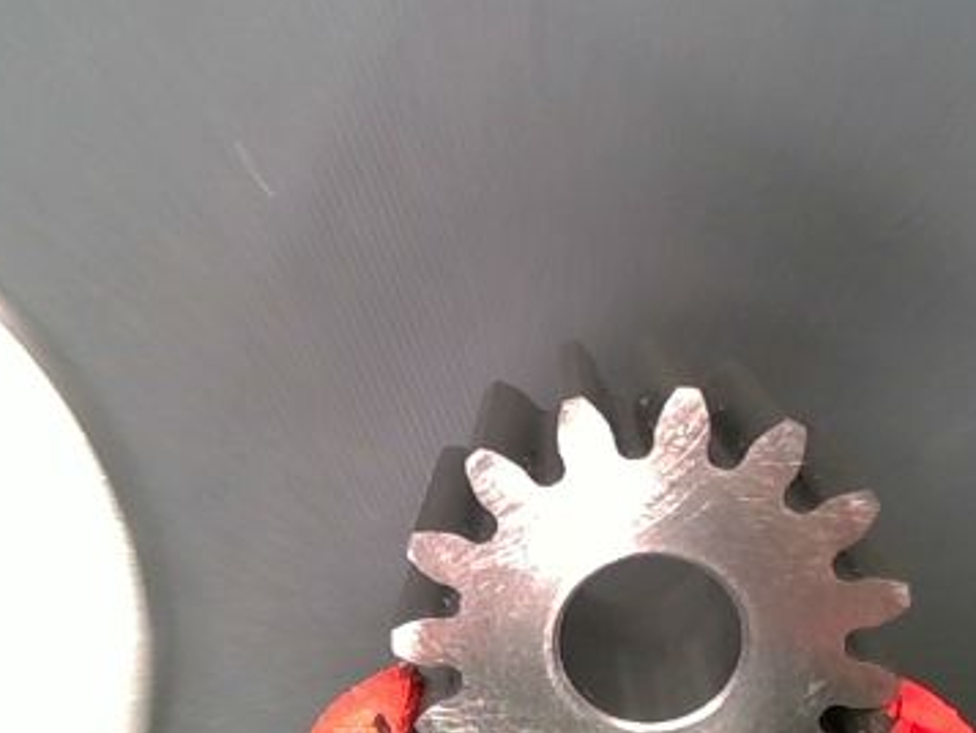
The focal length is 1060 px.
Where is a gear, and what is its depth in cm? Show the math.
Position in the image: (673, 501)
Opposite edges: (443, 586), (845, 651)
Apparent size = sqrt((845 - 443)^2 + (651 - 586)^2) = 407 px
Real size: about 3.2 cm
Distance = focal length * real size / apparent size = 1060 * 3.2 / 407 = 8.3 cm
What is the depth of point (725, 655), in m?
0.085
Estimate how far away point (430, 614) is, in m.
0.084
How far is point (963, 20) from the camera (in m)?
0.133
